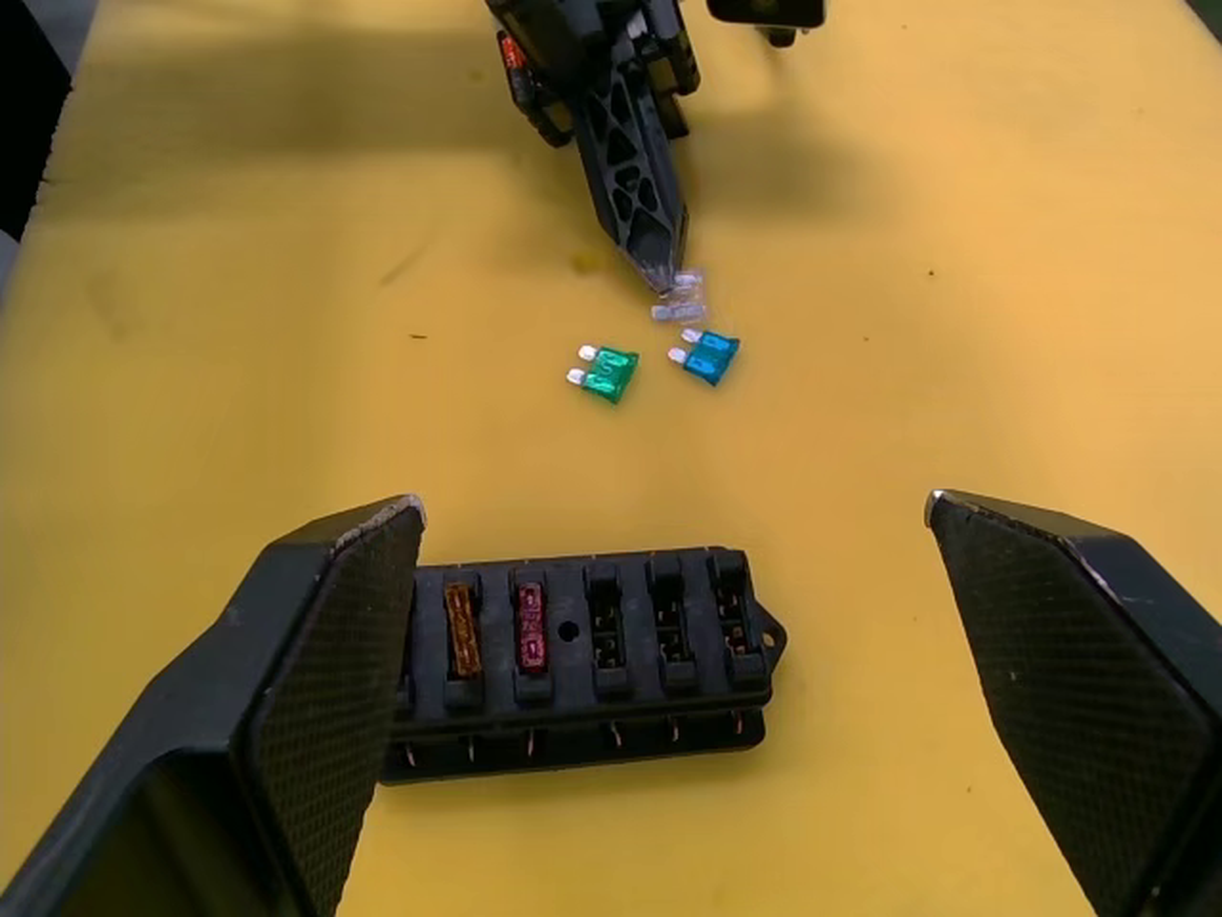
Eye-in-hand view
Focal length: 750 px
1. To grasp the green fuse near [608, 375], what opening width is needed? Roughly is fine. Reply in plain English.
19 millimetres, roughly.
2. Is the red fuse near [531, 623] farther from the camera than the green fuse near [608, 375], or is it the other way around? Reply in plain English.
Probably the green fuse.
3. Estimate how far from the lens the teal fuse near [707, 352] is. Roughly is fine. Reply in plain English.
238 millimetres or so.
